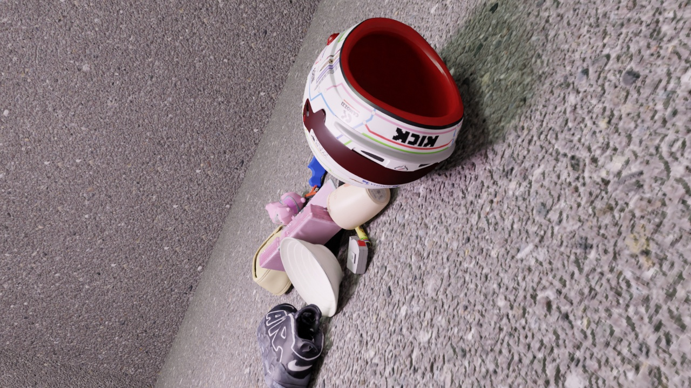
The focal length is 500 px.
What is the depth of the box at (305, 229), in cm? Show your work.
Endpoints: (334, 185), (260, 266)
True size: about 23.2 cm
Apparent size = sqrt((334 - 260)^2 + (266 - 185)^2) = 110 px
Distance = focal length * true size / apparent size = 500 * 23.2 / 110 = 105.5 cm
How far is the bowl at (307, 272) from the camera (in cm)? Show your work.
Endpoints: (286, 237), (333, 315)
True size: about 17.9 cm
Apparent size = sqrt((333 - 286)^2 + (315 - 237)^2) = 91 px
Distance = focal length * true size / apparent size = 500 * 17.9 / 91 = 98.4 cm
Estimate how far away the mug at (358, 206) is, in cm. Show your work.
Endpoints: (326, 202), (389, 202)
True size: about 11.8 cm
Apparent size = 389 - 326 = 63 px
Distance = focal length * true size / apparent size = 500 * 11.8 / 63 = 93.7 cm
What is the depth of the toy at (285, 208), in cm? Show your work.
Endpoints: (270, 219), (304, 198)
True size: about 11.4 cm
Apparent size = sqrt((304 - 270)^2 + (219 - 198)^2) = 40 px
Distance = focal length * true size / apparent size = 500 * 11.4 / 40 = 142.5 cm
